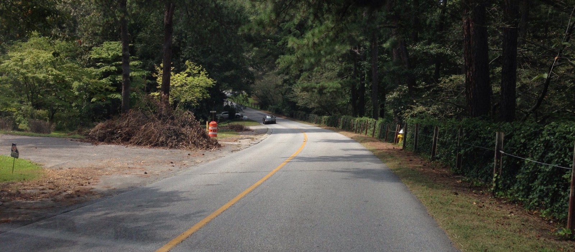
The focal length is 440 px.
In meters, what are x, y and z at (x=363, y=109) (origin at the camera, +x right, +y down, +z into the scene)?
(7.59, -1.69, 44.41)

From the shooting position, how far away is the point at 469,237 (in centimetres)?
621

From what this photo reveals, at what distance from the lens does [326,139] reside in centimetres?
2992

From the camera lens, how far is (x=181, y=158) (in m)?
17.3

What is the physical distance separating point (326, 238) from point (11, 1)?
9107mm

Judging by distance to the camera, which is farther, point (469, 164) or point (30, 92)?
point (30, 92)

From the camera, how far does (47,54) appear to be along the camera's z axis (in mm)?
29109

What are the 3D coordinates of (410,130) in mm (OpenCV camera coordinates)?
(5874, 206, 21188)

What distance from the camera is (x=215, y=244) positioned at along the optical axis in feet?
18.6

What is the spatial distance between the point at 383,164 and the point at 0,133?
1866 cm

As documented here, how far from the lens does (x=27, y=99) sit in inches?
1206

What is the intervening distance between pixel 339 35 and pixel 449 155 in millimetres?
5752

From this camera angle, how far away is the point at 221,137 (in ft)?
101

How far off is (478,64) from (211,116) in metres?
41.5

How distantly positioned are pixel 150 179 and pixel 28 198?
3496mm

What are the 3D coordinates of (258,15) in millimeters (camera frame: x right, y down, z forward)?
(-1003, -3812, 15344)

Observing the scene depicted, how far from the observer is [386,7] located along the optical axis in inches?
617

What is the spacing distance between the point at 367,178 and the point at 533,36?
11.4m

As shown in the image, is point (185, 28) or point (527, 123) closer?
point (527, 123)

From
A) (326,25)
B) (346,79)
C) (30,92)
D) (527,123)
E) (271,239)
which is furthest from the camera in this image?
(346,79)

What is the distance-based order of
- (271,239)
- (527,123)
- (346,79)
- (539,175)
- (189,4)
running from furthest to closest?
1. (346,79)
2. (189,4)
3. (527,123)
4. (539,175)
5. (271,239)

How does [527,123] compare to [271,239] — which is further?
[527,123]

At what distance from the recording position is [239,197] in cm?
891
